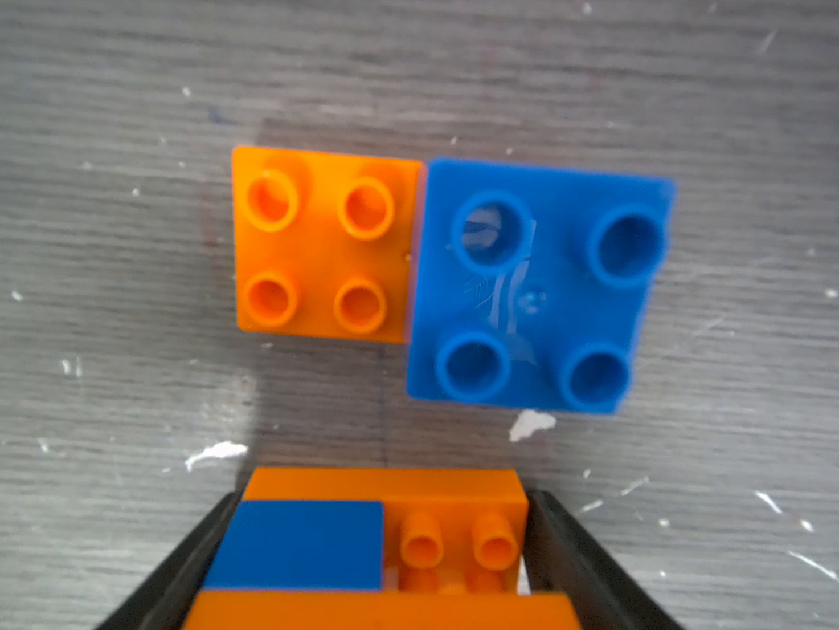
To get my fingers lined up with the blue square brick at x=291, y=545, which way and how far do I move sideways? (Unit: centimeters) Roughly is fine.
The off-center distance of the blue square brick at x=291, y=545 from the gripper centerline is 2 centimeters left.

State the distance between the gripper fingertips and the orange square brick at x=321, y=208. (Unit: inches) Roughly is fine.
The separation between the fingertips and the orange square brick at x=321, y=208 measures 3 inches.

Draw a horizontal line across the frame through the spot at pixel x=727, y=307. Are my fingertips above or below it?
The fingertips appear below the spot at pixel x=727, y=307 in the frame.

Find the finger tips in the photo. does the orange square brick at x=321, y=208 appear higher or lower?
The orange square brick at x=321, y=208 is higher in the photo.

